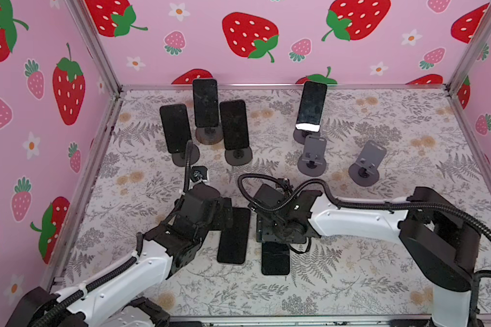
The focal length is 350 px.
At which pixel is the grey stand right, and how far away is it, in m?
(373, 154), 0.951 m
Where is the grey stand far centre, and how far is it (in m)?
(299, 134), 1.106 m
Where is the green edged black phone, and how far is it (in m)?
(310, 115), 1.034 m
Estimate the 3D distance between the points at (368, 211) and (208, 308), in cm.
47.1
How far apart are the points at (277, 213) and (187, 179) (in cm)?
18.7
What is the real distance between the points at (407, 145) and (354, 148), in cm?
16.3
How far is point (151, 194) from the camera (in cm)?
97.6
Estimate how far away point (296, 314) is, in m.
0.790
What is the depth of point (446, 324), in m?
0.628
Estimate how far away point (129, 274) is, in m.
0.525
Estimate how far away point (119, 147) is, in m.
1.075
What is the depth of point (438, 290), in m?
0.566
